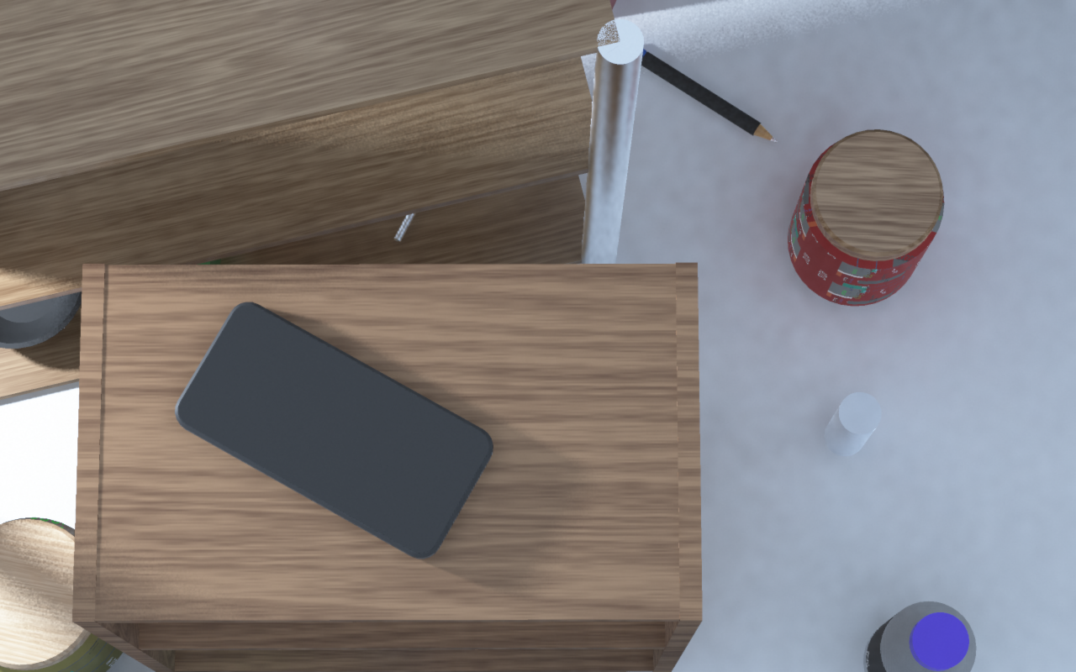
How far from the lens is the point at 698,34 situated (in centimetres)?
171.5

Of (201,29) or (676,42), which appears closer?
(201,29)

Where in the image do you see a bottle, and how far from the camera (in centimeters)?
(922, 642), 150.6 centimeters

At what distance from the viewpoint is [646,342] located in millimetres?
1360

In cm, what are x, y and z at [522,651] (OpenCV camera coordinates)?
(-0.9, 18.0, 163.2)

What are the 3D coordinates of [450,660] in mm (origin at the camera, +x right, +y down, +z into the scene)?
(-50, 186, 1631)

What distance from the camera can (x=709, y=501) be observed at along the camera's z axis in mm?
1660

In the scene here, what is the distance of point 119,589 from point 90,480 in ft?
0.18

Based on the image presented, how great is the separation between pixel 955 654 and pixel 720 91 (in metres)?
0.39

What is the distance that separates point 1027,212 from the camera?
169.4 cm

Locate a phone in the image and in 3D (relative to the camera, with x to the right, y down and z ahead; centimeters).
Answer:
(334, 430), at (-9.5, 4.4, 134.3)

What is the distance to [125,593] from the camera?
133.6cm

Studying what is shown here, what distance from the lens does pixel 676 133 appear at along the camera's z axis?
1703 mm

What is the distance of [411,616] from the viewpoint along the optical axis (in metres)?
1.33

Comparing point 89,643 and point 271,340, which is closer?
point 271,340

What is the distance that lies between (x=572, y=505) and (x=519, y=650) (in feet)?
1.00

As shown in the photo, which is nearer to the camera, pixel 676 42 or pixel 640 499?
pixel 640 499

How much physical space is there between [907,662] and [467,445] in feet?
1.05

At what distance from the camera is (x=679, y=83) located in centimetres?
170.0
